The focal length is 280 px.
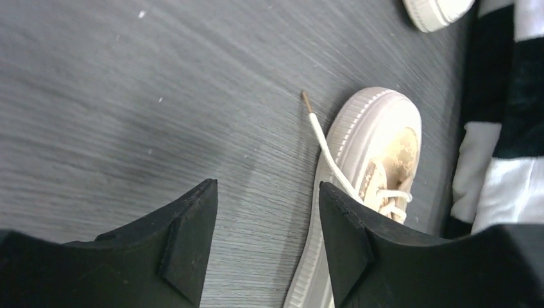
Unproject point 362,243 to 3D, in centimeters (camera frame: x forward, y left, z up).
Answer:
(7.7, -2.5, -2.4)

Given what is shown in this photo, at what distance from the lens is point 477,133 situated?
379mm

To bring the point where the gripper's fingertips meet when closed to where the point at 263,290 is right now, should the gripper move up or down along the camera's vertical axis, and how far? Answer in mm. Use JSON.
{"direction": "down", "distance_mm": 89}

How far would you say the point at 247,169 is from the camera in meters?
0.197

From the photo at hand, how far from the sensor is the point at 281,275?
0.228m

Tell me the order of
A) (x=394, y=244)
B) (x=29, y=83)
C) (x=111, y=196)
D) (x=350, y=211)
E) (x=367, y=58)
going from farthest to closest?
1. (x=367, y=58)
2. (x=111, y=196)
3. (x=29, y=83)
4. (x=350, y=211)
5. (x=394, y=244)

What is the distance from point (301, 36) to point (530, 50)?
0.295 metres

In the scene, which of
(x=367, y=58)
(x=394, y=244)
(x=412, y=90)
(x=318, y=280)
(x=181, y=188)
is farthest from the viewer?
(x=412, y=90)

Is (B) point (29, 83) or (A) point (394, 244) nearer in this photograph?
(A) point (394, 244)

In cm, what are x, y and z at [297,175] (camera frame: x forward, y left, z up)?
(22.7, -2.1, -1.6)

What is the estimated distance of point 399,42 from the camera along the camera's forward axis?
292 mm

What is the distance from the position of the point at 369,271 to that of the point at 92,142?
0.459ft

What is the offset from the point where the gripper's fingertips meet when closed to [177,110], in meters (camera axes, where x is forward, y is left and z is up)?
(0.014, 0.053, 0.044)

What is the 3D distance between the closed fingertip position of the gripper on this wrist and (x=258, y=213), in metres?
0.064

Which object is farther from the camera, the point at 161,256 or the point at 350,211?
the point at 350,211

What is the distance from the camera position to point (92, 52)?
5.33 inches

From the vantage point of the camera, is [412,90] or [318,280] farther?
[412,90]

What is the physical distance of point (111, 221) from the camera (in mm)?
150

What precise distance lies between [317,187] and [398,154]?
0.078 meters

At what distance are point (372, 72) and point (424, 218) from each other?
0.223 m

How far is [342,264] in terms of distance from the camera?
9.9 cm

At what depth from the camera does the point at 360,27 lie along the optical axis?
0.253m

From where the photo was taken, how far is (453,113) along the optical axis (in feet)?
1.282

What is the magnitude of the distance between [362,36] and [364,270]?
9.25 inches

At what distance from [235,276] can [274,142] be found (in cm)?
10.2

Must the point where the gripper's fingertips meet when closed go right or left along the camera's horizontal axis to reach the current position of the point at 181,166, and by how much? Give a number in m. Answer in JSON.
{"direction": "left", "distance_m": 0.052}

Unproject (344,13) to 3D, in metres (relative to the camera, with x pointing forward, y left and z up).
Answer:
(0.238, -0.063, 0.123)
